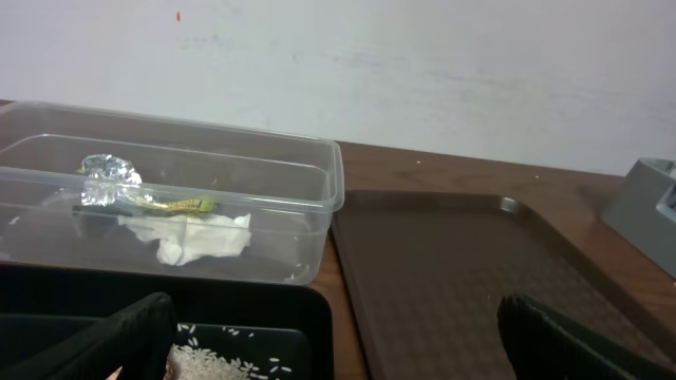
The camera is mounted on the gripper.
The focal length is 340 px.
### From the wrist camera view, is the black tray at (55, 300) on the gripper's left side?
yes

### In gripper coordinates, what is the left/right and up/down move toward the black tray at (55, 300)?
left by 21.0 centimetres, down by 11.1 centimetres

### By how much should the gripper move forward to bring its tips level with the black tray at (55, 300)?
11.8 centimetres

